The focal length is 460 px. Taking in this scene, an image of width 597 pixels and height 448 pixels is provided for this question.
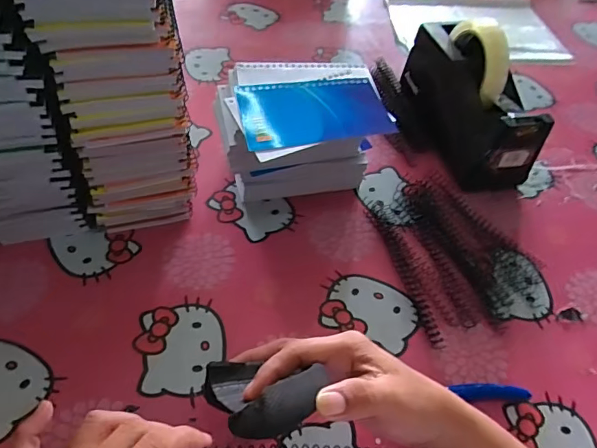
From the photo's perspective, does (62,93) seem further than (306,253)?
No

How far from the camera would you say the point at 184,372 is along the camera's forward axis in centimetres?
37.2

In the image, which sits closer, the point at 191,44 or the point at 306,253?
the point at 306,253

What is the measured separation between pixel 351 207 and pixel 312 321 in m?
0.144

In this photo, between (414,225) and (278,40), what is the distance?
1.197 feet

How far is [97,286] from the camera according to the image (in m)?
0.408

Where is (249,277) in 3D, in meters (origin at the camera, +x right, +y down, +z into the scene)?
(-0.046, 0.051, 0.434)

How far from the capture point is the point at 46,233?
42.4 cm

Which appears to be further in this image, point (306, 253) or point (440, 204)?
point (440, 204)

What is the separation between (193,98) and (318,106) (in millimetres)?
234

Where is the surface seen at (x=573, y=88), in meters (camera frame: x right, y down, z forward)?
(0.392, -0.193, 0.696)

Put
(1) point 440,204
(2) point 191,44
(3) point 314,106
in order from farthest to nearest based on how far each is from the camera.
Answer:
(2) point 191,44, (1) point 440,204, (3) point 314,106

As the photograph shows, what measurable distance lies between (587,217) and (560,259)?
85mm

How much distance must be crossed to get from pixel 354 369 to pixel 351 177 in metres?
0.259

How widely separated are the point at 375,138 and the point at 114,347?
384mm

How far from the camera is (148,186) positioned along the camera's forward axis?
419 mm

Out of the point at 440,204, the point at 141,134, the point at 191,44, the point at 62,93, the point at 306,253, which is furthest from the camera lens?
the point at 191,44

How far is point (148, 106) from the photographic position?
0.358m

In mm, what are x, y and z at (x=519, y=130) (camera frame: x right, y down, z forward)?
(219, -93, 481)

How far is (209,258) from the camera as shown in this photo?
44.1cm

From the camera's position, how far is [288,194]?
0.502 metres

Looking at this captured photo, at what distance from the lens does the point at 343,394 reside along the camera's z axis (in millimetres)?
249

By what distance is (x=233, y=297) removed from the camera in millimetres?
419
